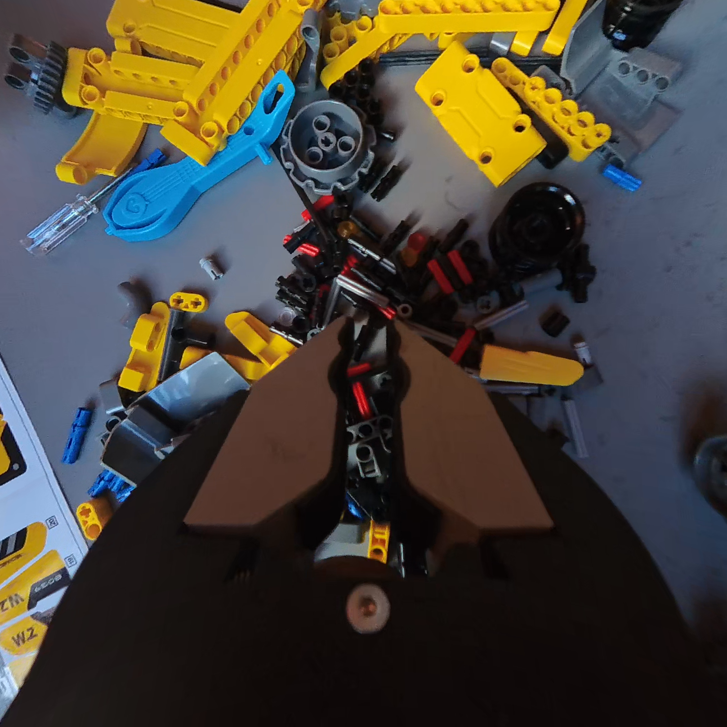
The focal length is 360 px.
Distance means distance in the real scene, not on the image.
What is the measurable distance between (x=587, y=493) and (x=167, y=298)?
0.169 metres

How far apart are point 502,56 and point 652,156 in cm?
7.7

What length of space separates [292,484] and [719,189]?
0.203m

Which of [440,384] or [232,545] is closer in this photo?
[232,545]

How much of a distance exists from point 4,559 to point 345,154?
8.89 inches

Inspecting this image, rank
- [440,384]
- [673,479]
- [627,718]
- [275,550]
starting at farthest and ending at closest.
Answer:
[673,479], [440,384], [275,550], [627,718]

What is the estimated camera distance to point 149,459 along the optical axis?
14.4 cm

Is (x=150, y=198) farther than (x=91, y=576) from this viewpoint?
Yes

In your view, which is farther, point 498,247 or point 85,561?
point 498,247

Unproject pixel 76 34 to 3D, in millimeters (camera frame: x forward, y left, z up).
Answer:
(170, 134, 154)

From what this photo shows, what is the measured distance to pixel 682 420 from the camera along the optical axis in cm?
14.4

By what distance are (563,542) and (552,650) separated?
0.063 ft

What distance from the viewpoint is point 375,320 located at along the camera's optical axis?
5.97 inches

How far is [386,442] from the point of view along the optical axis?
0.147 metres

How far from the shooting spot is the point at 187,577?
0.191 ft

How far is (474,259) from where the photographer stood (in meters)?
0.149

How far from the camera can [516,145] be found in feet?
0.463

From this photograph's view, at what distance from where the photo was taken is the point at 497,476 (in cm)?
7.3

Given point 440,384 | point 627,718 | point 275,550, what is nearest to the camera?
point 627,718

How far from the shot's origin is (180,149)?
6.44 inches

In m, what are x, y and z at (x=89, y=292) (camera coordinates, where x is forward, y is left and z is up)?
(0.165, 0.123, 0.032)

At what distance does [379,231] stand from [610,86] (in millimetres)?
116

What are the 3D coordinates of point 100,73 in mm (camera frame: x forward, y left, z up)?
(159, 115, 127)
